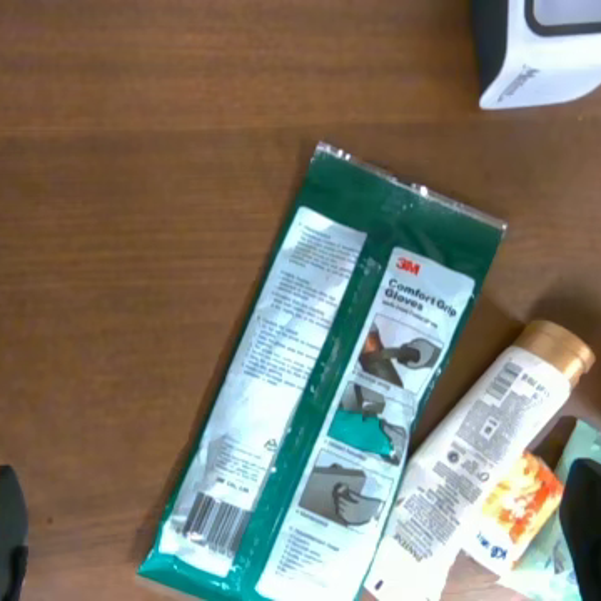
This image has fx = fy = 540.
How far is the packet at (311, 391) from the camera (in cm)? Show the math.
Physical span ≈ 12.4 cm
Edge pixels: (231, 358), (408, 432)
Span in the image = √((408 - 231)² + (432 - 358)²) = 192 px
Distance = focal length × physical span / span in the image = 540 × 12.4 / 192 = 34.9 cm
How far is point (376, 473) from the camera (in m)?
0.348
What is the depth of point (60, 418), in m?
0.347
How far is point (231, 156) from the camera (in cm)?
37.1
